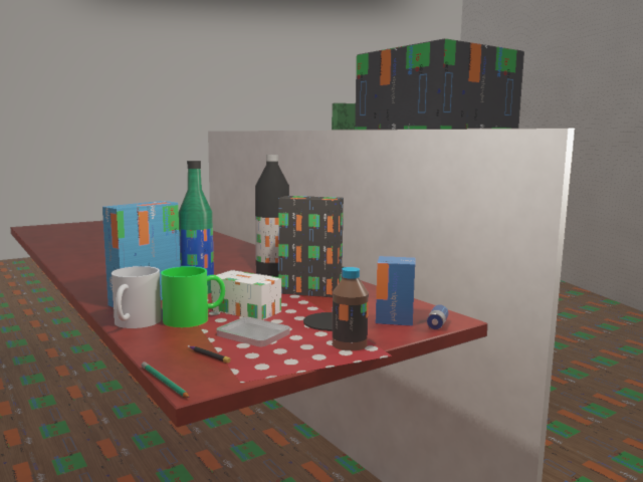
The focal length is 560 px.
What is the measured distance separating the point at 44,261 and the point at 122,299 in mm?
691

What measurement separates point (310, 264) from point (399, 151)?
48.5cm

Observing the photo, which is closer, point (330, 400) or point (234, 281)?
point (234, 281)

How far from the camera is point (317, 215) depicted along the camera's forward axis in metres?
1.23

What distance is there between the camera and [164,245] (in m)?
1.21

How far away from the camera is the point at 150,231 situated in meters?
1.18

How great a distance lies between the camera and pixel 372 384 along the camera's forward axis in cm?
175.1

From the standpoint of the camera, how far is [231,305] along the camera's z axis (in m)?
1.13

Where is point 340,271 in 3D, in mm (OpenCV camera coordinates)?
(43, 70, 1279)

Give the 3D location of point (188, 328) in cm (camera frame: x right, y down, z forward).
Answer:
(-24.9, 16.5, 104.6)

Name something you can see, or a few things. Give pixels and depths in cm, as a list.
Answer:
- pen (165,380): 80.9 cm
- mug (187,296): 104.3 cm
- box (248,294): 110.1 cm

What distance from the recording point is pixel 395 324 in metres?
1.08

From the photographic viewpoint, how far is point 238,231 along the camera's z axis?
2421mm

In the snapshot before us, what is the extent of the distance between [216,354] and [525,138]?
2.643 feet

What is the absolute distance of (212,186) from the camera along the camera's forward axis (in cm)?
260.0

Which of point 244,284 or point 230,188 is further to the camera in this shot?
point 230,188

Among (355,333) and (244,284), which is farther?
(244,284)

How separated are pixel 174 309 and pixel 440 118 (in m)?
1.38
